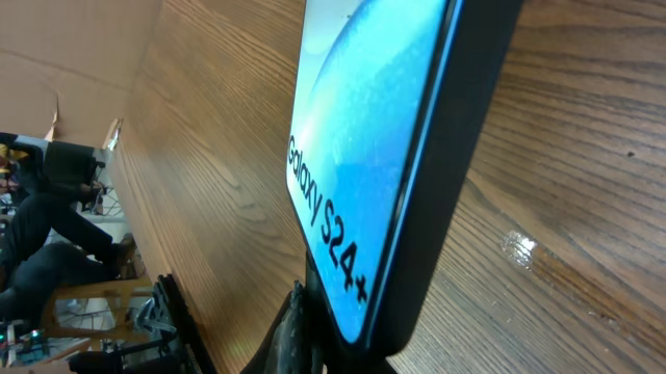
How far apart are the jaw tips and the phone at column 363, row 156?
The distance from the fingertips to the phone at column 363, row 156 is 4.9 centimetres.
